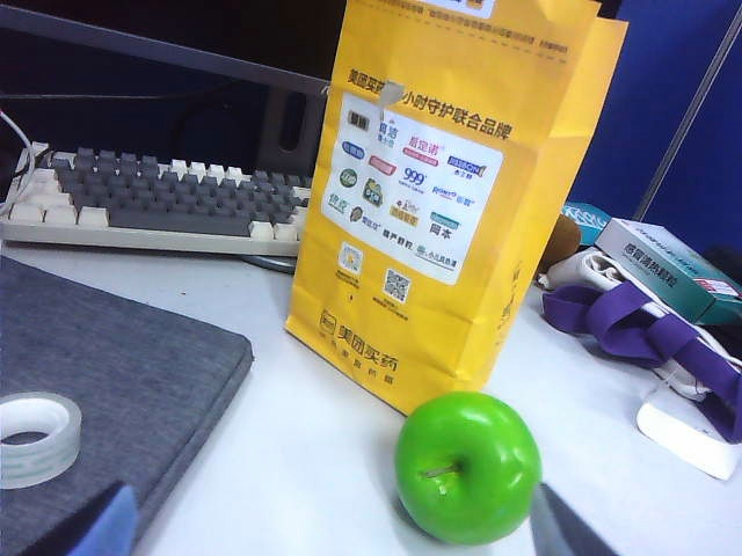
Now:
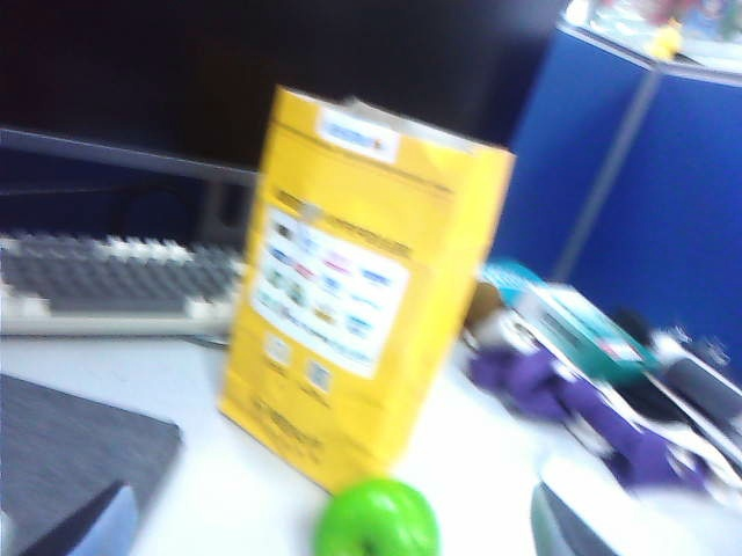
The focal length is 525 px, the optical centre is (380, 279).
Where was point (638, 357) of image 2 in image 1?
[736, 294]
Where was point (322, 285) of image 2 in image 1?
[402, 178]
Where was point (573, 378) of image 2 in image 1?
[664, 314]
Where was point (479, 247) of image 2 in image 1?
[585, 137]
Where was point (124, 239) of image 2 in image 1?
[181, 160]
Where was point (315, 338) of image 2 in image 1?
[392, 241]
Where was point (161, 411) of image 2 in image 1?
[226, 326]
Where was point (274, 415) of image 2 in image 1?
[343, 330]
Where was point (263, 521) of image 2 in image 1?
[335, 436]
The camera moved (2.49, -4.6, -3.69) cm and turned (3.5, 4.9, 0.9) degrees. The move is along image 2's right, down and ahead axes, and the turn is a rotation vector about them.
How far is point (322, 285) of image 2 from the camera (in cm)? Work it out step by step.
In image 1: (402, 178)
Lens distortion: small
Corrected for the turn = (402, 178) rotated by (-3.5, -4.9, -0.9) degrees = (356, 211)
Shift in y = 211 - 285 = -74 px
Pixels from centre = 211 - 279 = -68 px
Depth = (focal length * move down - pixels from centre * move ahead) / shift = (525 * (-4.6) - (-68) * (-3.69)) / (-74) = (-2415 - 250.92) / (-74) = -2665.92 / (-74) = 36.0 cm
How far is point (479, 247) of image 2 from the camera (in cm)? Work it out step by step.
In image 1: (585, 137)
Lens distortion: small
Corrected for the turn = (585, 137) rotated by (-3.5, -4.9, -0.9) degrees = (530, 172)
Shift in y = 172 - 247 = -75 px
Pixels from centre = 172 - 279 = -107 px
Depth = (focal length * move down - pixels from centre * move ahead) / shift = (525 * (-4.6) - (-107) * (-3.69)) / (-75) = (-2415 - 394.83) / (-75) = -2809.83 / (-75) = 37.5 cm
